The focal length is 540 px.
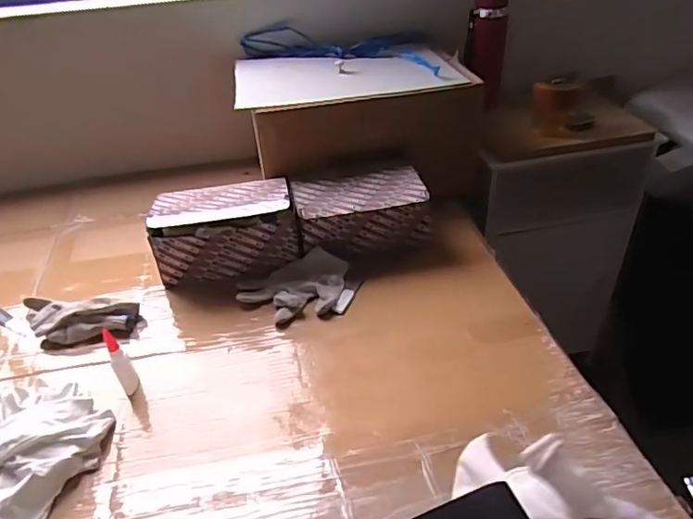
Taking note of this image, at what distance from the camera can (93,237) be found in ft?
3.565

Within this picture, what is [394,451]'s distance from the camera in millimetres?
653

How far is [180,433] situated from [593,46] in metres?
1.552

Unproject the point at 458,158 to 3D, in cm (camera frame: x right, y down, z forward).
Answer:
(23.4, -21.1, 114.1)

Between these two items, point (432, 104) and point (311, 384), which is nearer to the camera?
point (311, 384)

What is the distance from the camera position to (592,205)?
143.0cm

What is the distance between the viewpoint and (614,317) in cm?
152.7

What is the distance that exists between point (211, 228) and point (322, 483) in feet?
1.465

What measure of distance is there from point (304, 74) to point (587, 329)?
42.90 inches

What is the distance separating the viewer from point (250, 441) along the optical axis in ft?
2.263

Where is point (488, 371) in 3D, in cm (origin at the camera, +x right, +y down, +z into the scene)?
(19.6, 15.4, 74.9)

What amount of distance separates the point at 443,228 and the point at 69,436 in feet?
2.245

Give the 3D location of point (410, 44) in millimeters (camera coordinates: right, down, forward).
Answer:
(144, -480, 1217)

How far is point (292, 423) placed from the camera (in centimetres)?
70.5

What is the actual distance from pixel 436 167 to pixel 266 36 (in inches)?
19.28

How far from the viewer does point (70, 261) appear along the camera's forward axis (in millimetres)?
1016

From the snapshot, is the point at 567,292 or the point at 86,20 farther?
the point at 567,292

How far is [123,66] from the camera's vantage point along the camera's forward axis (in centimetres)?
138.2

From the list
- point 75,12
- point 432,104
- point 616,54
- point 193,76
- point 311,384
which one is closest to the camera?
point 311,384

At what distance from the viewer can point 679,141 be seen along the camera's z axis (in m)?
1.314

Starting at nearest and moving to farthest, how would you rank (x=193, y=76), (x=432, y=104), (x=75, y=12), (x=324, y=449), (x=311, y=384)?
(x=324, y=449) → (x=311, y=384) → (x=432, y=104) → (x=75, y=12) → (x=193, y=76)

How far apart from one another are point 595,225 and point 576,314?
0.289 m

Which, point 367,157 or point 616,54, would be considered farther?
point 616,54
